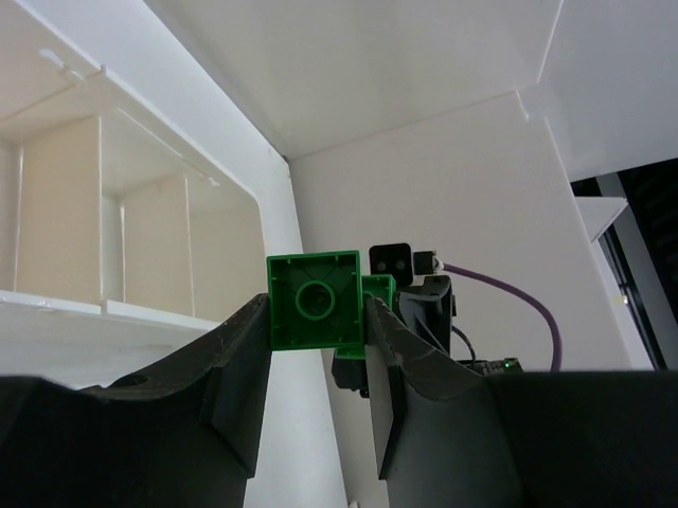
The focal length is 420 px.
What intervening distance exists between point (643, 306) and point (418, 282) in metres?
3.87

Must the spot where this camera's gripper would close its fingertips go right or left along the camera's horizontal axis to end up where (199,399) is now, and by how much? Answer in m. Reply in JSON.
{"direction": "left", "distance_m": 0.017}

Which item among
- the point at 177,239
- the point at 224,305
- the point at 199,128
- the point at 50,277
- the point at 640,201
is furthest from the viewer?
the point at 640,201

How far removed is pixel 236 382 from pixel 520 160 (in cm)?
85.8

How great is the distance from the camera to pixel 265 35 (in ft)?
1.94

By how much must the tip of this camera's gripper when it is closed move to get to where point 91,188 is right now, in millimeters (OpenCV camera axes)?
(-139, -57, 89)

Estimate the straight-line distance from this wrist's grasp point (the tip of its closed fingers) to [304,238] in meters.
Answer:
0.76

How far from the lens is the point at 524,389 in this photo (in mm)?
34

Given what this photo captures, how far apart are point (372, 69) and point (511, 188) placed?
0.36 metres

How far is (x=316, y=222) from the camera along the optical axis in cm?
89.9

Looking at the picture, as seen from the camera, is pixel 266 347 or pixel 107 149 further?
pixel 107 149

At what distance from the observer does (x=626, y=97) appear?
37.43 inches

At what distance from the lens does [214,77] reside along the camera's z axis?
632 mm

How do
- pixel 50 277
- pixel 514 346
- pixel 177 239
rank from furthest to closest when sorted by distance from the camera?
1. pixel 514 346
2. pixel 177 239
3. pixel 50 277

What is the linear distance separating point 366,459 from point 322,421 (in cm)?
14.3

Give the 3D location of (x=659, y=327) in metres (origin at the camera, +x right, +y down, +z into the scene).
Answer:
(2.568, 0.546, 3.306)

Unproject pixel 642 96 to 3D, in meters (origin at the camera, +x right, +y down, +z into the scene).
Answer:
(0.707, -0.383, 0.962)

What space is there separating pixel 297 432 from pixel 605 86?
948 millimetres

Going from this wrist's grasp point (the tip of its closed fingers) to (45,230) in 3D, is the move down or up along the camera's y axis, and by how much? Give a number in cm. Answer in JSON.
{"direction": "up", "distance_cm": 3.4}

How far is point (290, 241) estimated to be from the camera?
0.78m

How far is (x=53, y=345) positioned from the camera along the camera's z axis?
0.26 meters

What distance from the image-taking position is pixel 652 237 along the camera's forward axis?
11.258 feet

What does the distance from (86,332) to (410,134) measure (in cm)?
78.0

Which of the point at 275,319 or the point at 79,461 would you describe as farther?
the point at 275,319

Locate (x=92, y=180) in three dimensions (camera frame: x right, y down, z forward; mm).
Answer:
(-145, -46, 240)

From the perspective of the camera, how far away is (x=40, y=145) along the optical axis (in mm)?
259

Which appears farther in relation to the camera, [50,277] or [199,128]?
[199,128]
